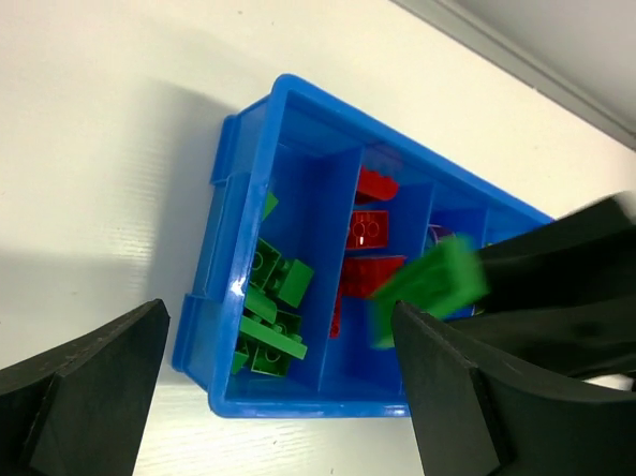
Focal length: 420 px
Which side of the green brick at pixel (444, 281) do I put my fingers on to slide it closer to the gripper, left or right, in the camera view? right
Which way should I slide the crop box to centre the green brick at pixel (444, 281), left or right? right
